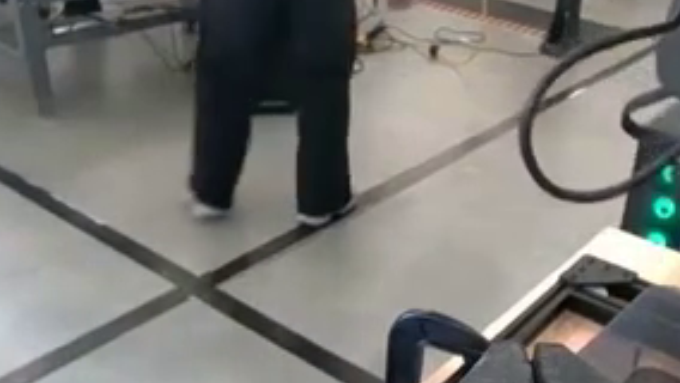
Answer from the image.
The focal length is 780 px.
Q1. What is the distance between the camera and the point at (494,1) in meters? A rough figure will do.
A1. 5.3

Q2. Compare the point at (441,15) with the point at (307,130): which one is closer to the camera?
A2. point at (307,130)

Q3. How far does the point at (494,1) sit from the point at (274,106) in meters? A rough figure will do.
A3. 2.4

